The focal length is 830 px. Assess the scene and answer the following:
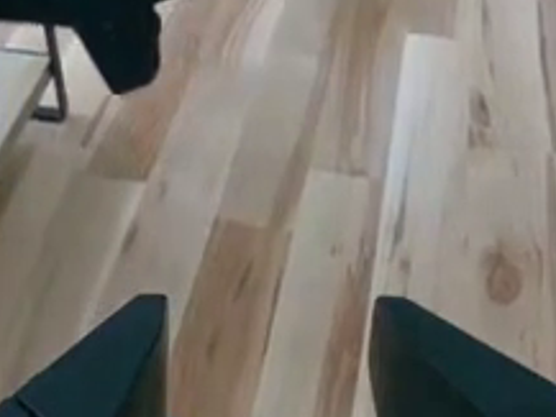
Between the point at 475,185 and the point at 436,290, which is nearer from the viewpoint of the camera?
the point at 436,290

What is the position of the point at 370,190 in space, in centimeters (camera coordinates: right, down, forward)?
(5.2, -1.0, 48.4)

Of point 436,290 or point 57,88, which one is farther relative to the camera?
point 57,88

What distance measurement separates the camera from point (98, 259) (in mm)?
440

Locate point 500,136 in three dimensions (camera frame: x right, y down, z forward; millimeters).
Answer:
(135, -44, 519)

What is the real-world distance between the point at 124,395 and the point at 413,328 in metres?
0.036

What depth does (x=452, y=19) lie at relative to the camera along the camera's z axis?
602mm

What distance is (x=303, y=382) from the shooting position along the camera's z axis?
396 millimetres

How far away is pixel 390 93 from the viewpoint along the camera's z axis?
543 millimetres

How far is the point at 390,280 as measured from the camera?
0.439 meters

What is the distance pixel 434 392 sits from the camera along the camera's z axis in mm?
85

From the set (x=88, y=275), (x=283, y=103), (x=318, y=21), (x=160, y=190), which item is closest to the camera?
(x=88, y=275)

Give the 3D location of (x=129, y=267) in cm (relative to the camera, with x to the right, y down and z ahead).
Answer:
(-8.0, 3.1, 43.8)

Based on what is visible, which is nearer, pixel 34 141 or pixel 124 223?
pixel 124 223

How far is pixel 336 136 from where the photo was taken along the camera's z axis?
0.514 m

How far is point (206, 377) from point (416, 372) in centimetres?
31.5

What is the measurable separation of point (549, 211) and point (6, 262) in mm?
301

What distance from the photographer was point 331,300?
42.9 centimetres

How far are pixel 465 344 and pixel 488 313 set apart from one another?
0.348m

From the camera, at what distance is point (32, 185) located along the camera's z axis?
1.558 ft

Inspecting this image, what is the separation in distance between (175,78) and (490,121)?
20.3 cm

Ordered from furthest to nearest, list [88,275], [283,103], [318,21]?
[318,21] > [283,103] > [88,275]
